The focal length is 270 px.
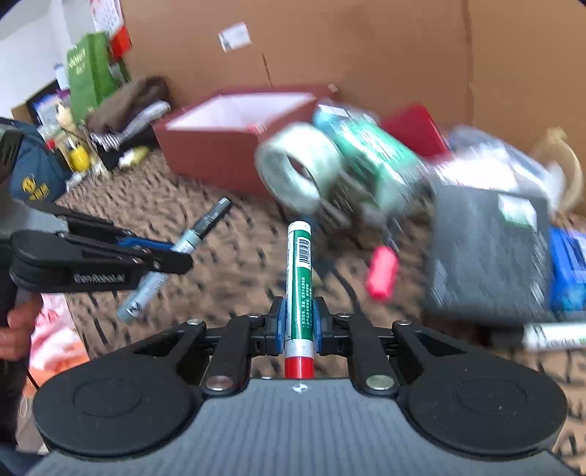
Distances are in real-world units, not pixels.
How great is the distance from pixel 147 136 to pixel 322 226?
610 mm

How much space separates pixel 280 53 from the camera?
1.263ft

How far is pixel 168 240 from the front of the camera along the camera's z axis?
34.4 centimetres

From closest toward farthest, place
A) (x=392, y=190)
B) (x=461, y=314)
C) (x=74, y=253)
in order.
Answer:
(x=74, y=253)
(x=461, y=314)
(x=392, y=190)

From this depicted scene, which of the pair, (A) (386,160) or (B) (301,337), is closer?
(B) (301,337)

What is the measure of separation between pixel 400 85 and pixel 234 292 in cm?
34.3

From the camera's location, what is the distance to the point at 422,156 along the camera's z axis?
278 millimetres

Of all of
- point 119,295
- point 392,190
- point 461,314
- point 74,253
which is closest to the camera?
point 74,253

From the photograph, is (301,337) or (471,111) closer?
(301,337)

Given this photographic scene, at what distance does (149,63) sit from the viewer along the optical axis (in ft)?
1.937

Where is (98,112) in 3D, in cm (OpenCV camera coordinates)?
(-55.3, -34.5, 53.3)

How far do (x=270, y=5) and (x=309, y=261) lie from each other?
0.428m

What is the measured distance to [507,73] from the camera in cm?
21.4

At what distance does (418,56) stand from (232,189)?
331 mm

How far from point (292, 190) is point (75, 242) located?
24.7 cm

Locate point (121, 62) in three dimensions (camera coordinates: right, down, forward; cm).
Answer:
(-68.1, -66.5, 70.2)

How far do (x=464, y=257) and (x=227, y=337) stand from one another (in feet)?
0.526

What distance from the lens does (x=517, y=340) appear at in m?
0.147

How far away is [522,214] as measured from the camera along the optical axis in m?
0.152

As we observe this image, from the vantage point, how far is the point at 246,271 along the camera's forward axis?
279mm

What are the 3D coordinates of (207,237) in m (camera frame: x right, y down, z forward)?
(-0.119, -0.002, 0.334)

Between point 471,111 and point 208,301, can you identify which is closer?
point 208,301

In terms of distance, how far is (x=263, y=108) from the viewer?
486mm
